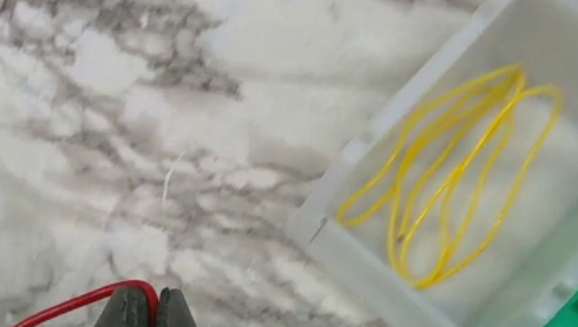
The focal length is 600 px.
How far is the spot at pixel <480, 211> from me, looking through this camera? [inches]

Depth: 14.9 in.

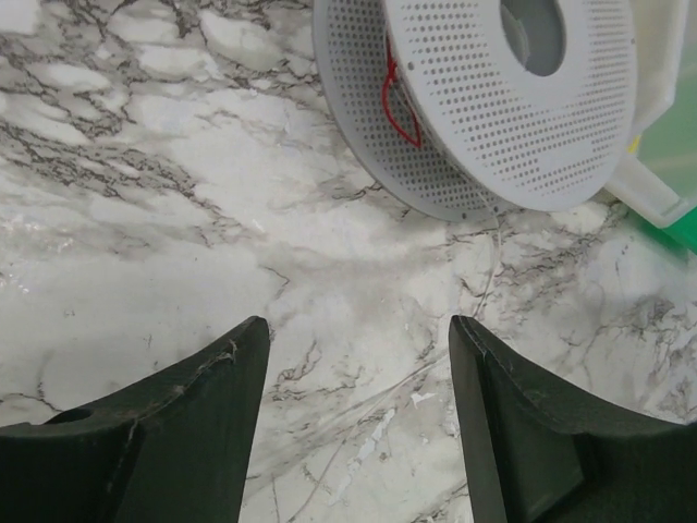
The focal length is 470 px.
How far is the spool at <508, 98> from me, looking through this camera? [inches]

Depth: 9.0 in.

